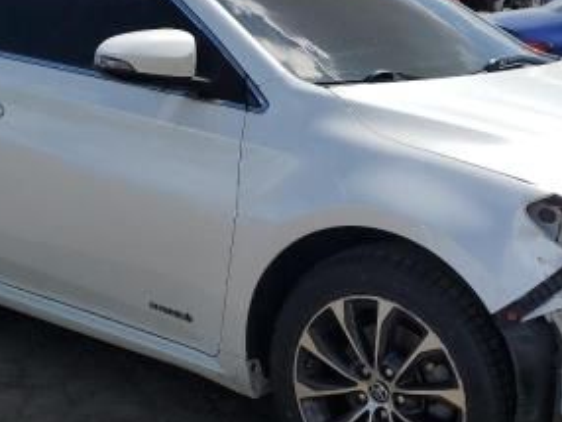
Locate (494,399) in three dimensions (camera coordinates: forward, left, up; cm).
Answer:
(290, -54, -48)

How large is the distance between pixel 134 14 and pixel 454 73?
1.07 m

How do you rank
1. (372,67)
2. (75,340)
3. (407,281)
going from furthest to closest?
(75,340) > (372,67) > (407,281)

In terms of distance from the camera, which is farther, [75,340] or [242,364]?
[75,340]

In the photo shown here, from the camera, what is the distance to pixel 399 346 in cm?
312

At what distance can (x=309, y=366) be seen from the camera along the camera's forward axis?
10.8 ft

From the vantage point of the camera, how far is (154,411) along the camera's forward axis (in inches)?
153

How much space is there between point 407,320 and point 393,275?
13 cm

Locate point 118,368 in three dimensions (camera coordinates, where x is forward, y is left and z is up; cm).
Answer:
(424, 60, -58)

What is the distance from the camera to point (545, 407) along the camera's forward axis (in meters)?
2.88

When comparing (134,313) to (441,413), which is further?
(134,313)

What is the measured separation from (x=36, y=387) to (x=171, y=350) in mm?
715

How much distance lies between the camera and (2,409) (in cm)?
387

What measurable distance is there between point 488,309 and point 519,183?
33cm

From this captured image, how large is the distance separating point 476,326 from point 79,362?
6.12 feet

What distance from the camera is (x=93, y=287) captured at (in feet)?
12.2

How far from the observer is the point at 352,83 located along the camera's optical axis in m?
3.43

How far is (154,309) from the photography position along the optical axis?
3.59m

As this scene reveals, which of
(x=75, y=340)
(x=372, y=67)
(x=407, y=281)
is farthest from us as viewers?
(x=75, y=340)

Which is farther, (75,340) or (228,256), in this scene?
(75,340)

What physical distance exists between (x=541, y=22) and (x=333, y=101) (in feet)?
12.0

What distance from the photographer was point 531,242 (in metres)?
2.85

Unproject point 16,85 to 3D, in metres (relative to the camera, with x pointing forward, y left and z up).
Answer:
(3.86, 0.90, 0.43)
